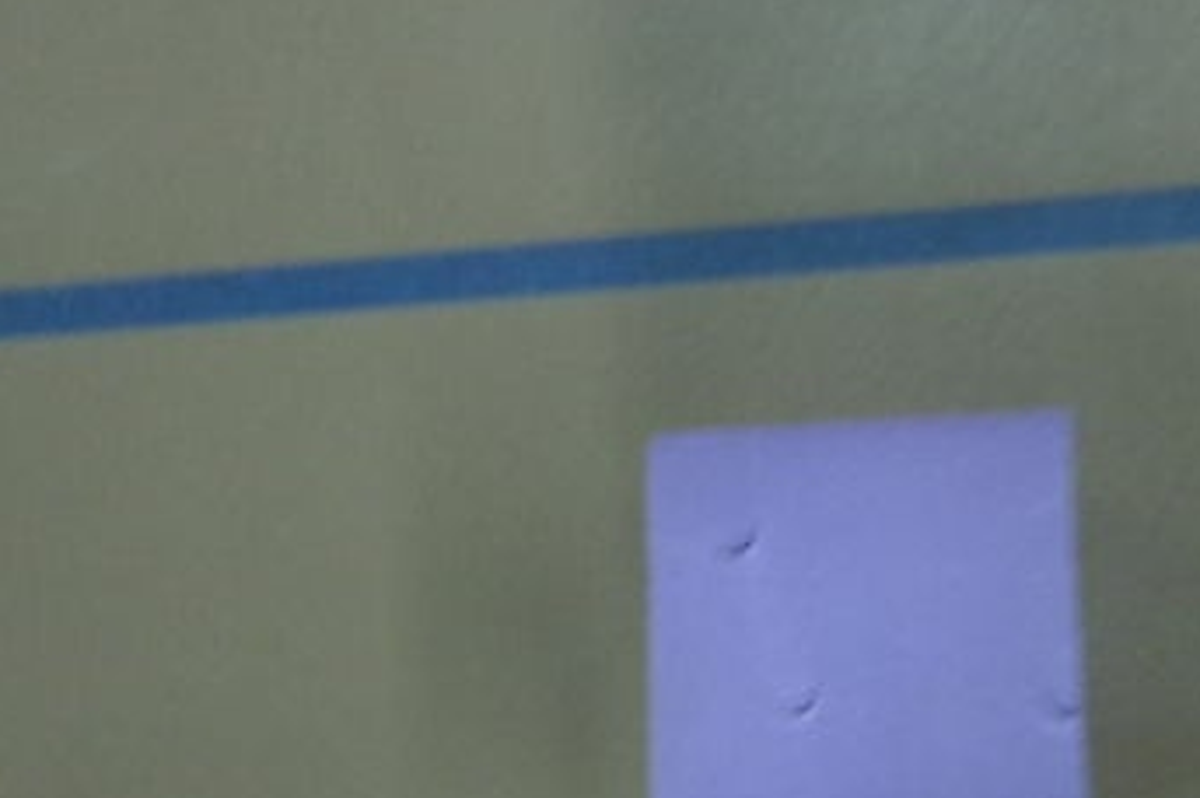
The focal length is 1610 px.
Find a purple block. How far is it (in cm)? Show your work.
Pixel: (862, 582)
Edges: (654, 640), (1080, 628)
Size in pixels = sqrt((1080 - 654)^2 + (640 - 628)^2) = 426 px
True size: about 6.0 cm
Distance from the camera = focal length * true size / size in pixels = 1610 * 6.0 / 426 = 22.7 cm
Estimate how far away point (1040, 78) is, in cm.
29.2
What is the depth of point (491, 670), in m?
0.29
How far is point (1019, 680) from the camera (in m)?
0.22
